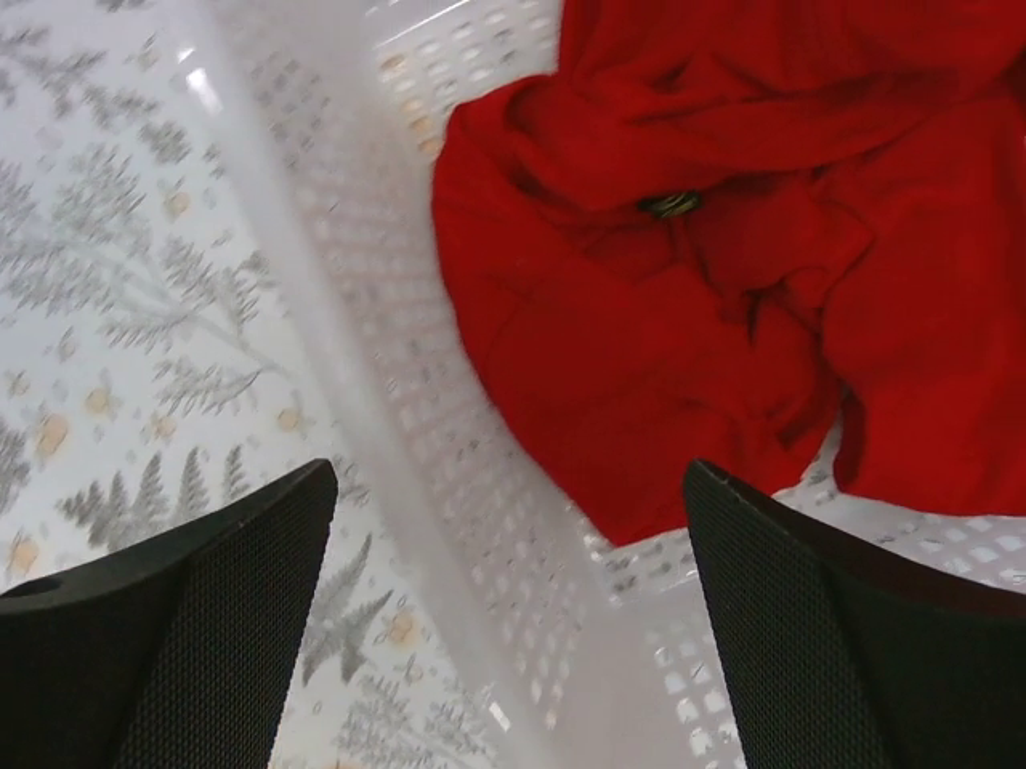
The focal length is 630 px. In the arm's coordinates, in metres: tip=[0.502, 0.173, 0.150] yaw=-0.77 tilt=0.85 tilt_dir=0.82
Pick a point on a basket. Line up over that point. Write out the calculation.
Basket: pixel (589, 620)
Going straight down, the gripper lands at: (515, 436)
Error right in the image ≈ 0.031 m
Error up in the image ≈ -0.083 m
Image right, in the arm's axes = (cos(yaw), sin(yaw)) = (cos(-0.77), sin(-0.77)) = (0.718, -0.696)
Image up, in the arm's axes = (-sin(yaw), cos(yaw)) = (0.696, 0.718)
Move = error right × image right + error up × image up = 0.031 × (0.718, -0.696) + (-0.083) × (0.696, 0.718) = (-0.036, -0.081) m
Target = tip + move = (0.502, 0.173) + (-0.036, -0.081) = (0.466, 0.092) m
Distance to move = √((-0.036)² + (-0.081)²) = 0.089 m
Lined up to begin with (within 0.02 m)? 0.089 ≥ 0.02, so no
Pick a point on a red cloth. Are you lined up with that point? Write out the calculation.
Red cloth: pixel (845, 132)
Going straight down, the gripper lands at: (515, 436)
Error right in the image ≈ 0.109 m
Error up in the image ≈ 0.104 m
Image right, in the arm's axes = (cos(yaw), sin(yaw)) = (cos(-0.77), sin(-0.77)) = (0.718, -0.696)
Image up, in the arm's axes = (-sin(yaw), cos(yaw)) = (0.696, 0.718)
Move = error right × image right + error up × image up = 0.109 × (0.718, -0.696) + 0.104 × (0.696, 0.718) = (0.151, -0.001) m
Target = tip + move = (0.502, 0.173) + (0.151, -0.001) = (0.653, 0.172) m
Distance to move = √(0.151² + (-0.001)²) = 0.151 m
Lined up (within 0.02 m)? 0.151 ≥ 0.02, so no
